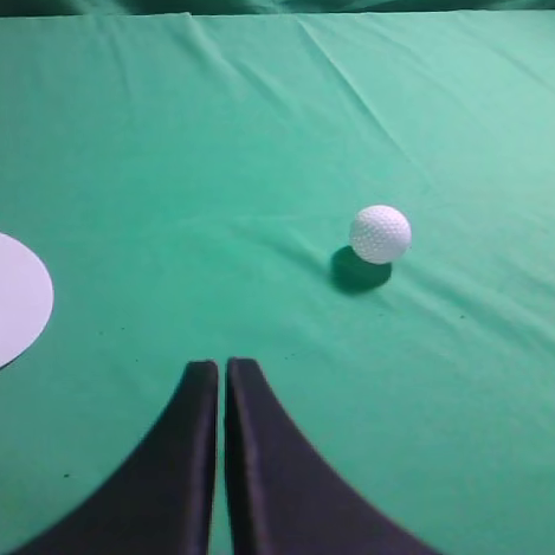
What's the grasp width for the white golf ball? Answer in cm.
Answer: Looks like 3.8 centimeters.
